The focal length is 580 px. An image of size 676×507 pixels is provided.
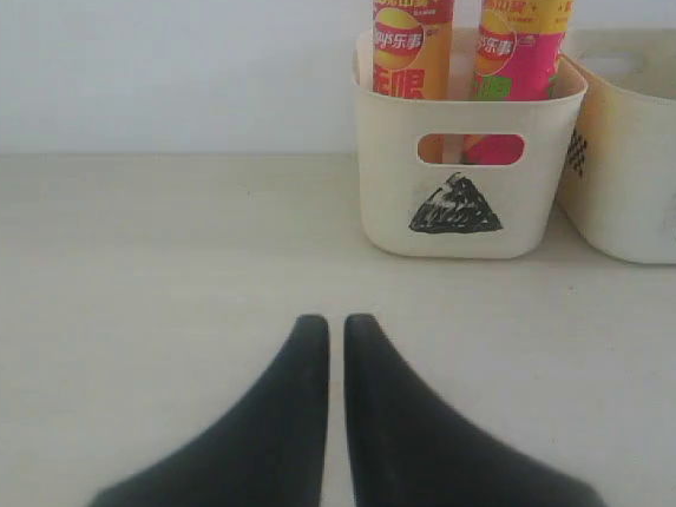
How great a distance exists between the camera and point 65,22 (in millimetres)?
603

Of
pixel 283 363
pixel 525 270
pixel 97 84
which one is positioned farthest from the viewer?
pixel 97 84

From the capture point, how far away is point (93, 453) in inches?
13.30

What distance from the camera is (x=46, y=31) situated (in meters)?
0.608

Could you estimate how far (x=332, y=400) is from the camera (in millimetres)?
102

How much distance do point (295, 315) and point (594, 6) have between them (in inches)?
17.83

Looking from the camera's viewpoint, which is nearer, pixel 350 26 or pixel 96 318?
pixel 96 318

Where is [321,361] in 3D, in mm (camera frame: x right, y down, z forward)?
(-3, 17, 93)

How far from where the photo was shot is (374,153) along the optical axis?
447 mm

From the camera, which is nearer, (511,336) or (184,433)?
(184,433)

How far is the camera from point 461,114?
407mm

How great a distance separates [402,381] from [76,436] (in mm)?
319

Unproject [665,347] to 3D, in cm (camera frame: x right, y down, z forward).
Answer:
(22.5, 6.4, 40.7)

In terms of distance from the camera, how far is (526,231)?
47.7 cm

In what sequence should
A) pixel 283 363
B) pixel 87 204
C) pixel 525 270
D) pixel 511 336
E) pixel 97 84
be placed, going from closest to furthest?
pixel 283 363
pixel 511 336
pixel 525 270
pixel 87 204
pixel 97 84

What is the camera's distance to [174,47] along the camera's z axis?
0.617 metres

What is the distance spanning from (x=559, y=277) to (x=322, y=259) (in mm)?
195

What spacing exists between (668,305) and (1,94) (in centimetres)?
69.2

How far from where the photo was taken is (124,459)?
335 millimetres

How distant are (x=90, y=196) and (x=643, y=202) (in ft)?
1.684

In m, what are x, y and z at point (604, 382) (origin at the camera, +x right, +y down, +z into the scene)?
(0.170, 0.082, 0.380)

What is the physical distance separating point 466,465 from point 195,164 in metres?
0.640

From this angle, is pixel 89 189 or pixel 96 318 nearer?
pixel 96 318
